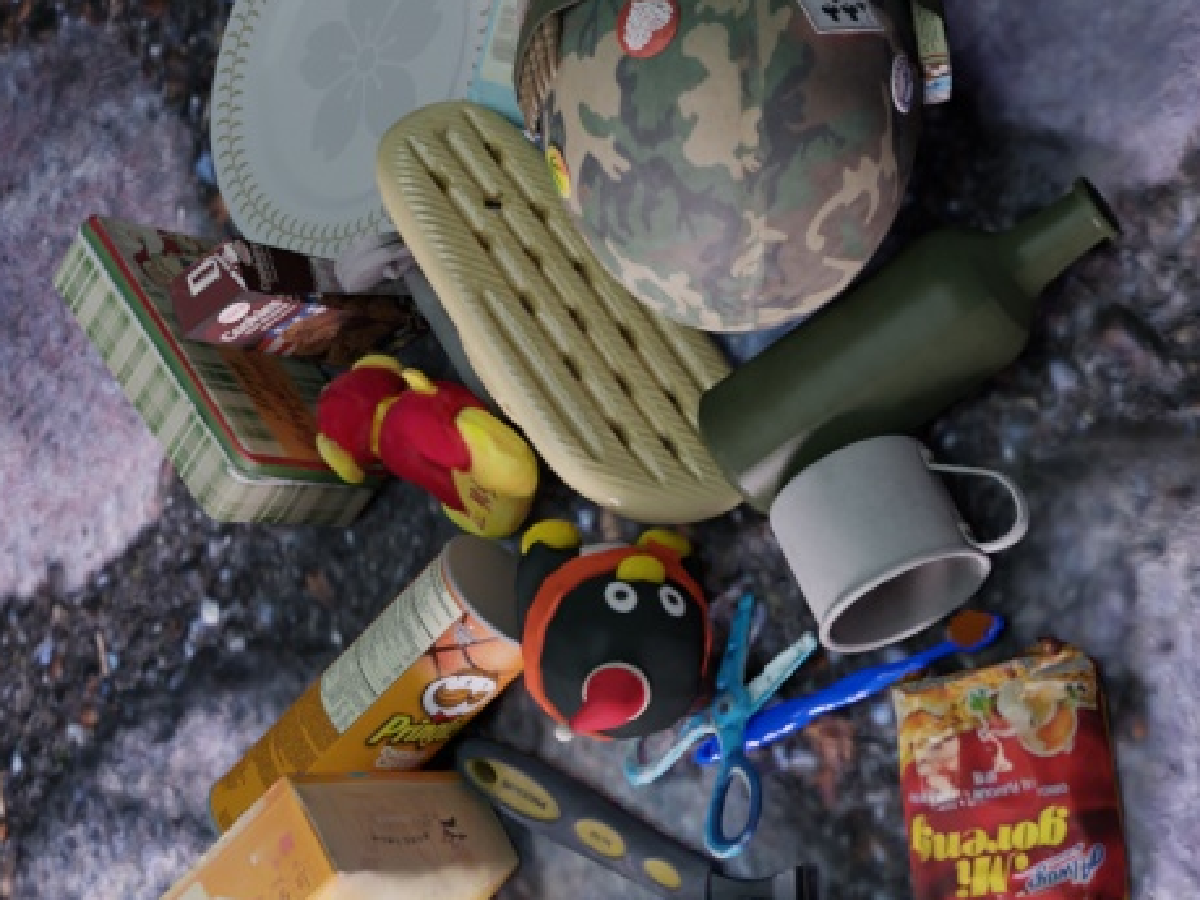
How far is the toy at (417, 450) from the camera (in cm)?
125.4
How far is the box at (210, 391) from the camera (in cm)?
133.6
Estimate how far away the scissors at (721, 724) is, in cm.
116.7
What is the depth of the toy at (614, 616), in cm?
116.1
